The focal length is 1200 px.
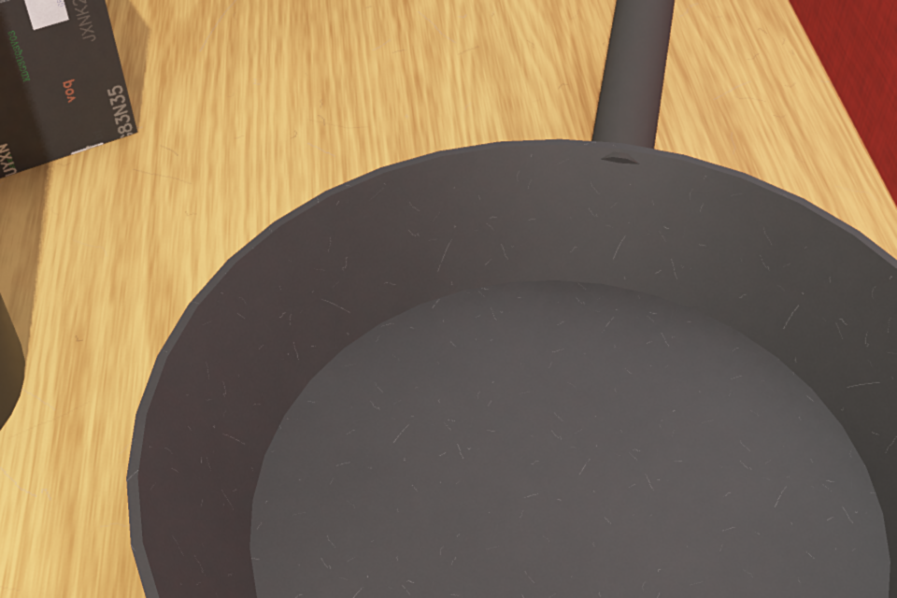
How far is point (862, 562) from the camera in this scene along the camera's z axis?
1.120 ft

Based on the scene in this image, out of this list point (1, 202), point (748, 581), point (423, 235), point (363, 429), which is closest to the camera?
point (748, 581)

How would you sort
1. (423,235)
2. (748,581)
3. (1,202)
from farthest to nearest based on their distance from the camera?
(1,202) → (423,235) → (748,581)

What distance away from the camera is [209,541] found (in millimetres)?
328

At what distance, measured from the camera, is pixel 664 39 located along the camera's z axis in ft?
1.433

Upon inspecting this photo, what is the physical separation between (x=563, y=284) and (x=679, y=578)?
0.386 ft

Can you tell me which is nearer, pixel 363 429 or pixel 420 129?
pixel 363 429

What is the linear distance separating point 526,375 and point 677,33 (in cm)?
21.0

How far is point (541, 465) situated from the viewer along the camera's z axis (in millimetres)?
365

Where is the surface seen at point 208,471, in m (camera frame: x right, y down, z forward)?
(-0.068, 0.049, 0.343)

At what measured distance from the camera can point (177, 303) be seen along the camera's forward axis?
0.417 meters

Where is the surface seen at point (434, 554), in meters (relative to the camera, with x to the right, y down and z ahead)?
(-0.004, 0.073, 0.344)

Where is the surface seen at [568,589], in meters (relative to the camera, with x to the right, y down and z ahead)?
(0.034, 0.081, 0.336)

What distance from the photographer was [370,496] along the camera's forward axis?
0.357 metres

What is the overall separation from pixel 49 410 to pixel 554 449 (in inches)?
6.38

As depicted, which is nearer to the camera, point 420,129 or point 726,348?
point 726,348

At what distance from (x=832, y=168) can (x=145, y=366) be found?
26.8 cm

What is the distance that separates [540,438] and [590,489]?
0.023 meters

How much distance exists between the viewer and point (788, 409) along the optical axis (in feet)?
1.243

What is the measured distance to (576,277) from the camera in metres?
0.417

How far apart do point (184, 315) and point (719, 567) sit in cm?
17.0

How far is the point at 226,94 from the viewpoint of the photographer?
0.497 m

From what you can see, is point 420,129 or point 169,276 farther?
point 420,129
